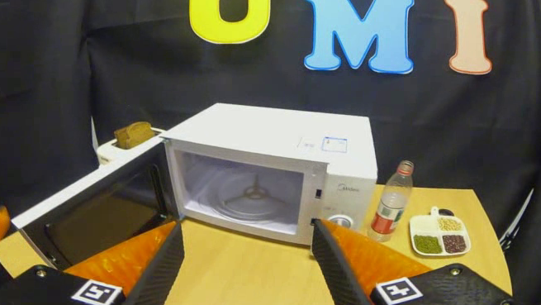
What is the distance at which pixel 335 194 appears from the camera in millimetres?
412

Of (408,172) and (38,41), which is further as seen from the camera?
(38,41)

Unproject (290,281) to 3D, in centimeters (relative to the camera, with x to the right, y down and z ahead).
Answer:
(4.3, 28.5, 45.8)

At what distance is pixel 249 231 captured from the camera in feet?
1.804

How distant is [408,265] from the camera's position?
99mm

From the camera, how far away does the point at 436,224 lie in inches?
21.61

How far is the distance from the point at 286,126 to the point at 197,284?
1.370 feet

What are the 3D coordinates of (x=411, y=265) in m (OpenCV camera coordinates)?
(0.065, 0.061, 0.098)

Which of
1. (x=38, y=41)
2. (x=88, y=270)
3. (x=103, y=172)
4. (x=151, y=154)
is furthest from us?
(x=38, y=41)

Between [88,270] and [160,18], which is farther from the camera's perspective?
[160,18]

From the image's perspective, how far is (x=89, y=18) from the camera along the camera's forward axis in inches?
28.34

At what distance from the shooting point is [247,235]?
1.868ft

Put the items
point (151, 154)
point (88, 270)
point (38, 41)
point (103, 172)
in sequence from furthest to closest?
point (38, 41) > point (151, 154) > point (103, 172) > point (88, 270)

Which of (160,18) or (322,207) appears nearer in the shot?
(322,207)

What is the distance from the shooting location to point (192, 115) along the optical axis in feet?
3.017

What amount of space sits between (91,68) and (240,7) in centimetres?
65.2

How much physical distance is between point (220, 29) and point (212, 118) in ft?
1.295

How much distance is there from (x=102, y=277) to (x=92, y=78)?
41.54 inches

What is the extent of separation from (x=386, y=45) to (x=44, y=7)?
1296 millimetres

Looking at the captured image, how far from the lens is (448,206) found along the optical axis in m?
0.622

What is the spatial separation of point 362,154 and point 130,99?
82.8cm

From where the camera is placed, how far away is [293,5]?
694mm

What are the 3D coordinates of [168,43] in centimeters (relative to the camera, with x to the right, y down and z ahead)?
(-35.6, -42.9, 80.5)
